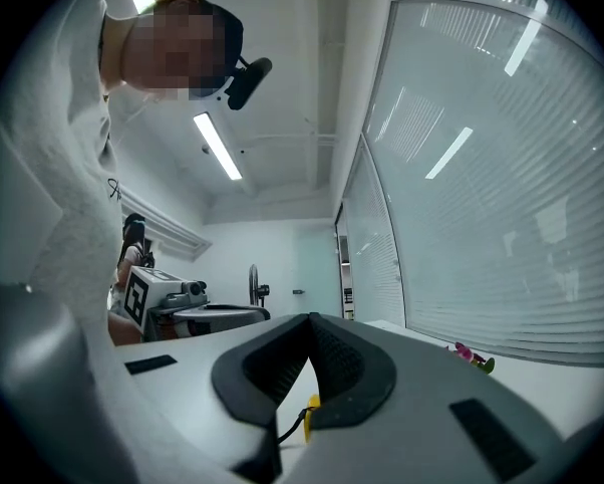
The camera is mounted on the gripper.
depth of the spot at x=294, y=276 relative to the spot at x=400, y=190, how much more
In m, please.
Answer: approx. 2.04 metres
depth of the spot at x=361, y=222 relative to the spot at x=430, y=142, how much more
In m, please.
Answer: approx. 1.00 metres
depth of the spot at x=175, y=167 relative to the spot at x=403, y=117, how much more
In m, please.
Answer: approx. 1.77 metres
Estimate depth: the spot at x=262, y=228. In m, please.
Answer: approx. 3.14 metres
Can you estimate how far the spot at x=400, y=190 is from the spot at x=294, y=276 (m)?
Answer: approx. 2.35 metres
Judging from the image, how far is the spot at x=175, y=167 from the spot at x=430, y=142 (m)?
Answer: approx. 3.74 metres
